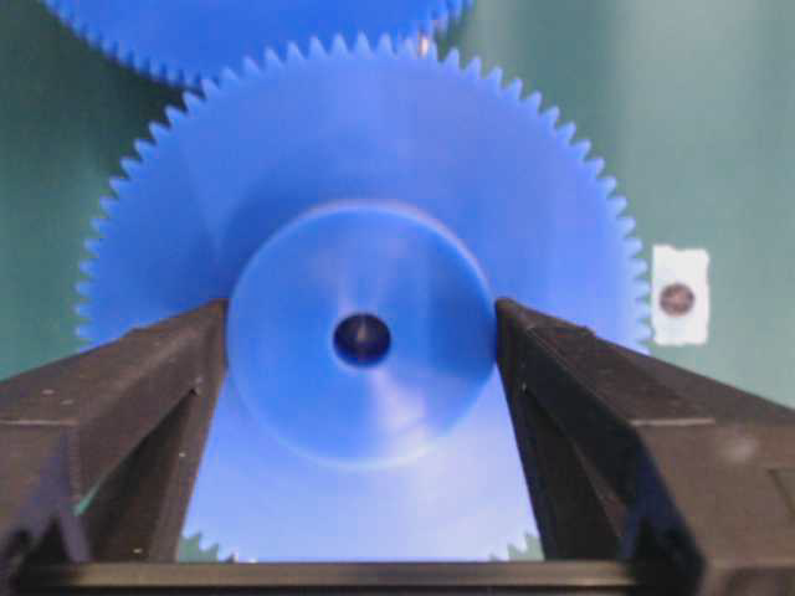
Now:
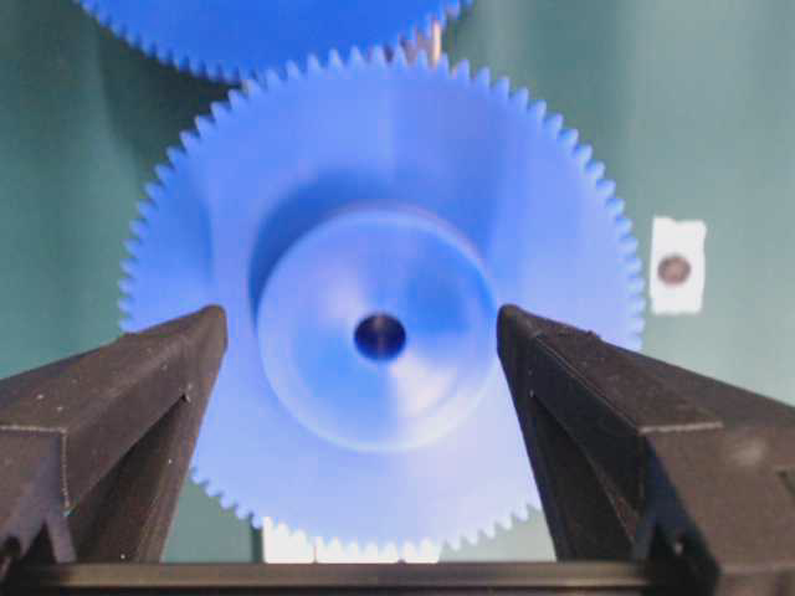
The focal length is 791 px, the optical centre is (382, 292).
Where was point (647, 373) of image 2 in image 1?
on the gripper
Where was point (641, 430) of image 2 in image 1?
on the gripper
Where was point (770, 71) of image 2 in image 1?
out of view
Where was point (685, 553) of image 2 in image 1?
on the gripper
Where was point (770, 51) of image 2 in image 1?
out of view
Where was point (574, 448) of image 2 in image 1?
on the gripper
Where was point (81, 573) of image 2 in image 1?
on the gripper
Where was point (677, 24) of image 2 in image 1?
out of view
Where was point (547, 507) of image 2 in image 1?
on the gripper
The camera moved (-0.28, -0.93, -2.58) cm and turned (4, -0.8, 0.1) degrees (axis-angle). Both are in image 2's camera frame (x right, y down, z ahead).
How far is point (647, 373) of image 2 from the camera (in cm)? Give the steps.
Match in image 1: it moves with the camera, so can't triangulate
Depth ≈ 11.6 cm
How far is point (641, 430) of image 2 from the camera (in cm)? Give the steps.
Match in image 1: it moves with the camera, so can't triangulate
Depth ≈ 9.6 cm
